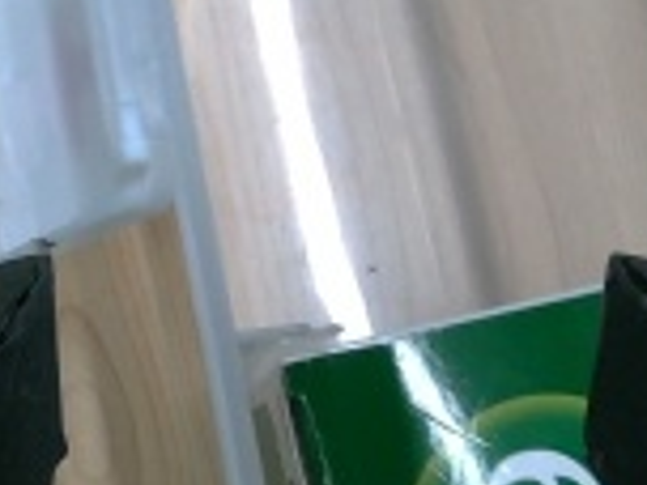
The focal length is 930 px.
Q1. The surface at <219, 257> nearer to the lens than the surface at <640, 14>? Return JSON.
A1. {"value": true}

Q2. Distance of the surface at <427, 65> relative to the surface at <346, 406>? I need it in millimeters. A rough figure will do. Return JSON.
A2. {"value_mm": 133}

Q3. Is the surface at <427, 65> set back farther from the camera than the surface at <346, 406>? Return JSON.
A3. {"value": true}

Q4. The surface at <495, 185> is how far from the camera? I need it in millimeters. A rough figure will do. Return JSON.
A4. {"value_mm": 258}

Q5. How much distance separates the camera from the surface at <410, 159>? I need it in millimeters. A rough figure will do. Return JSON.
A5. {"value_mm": 256}

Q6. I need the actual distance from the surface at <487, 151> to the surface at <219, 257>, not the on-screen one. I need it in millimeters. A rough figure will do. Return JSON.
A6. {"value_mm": 81}

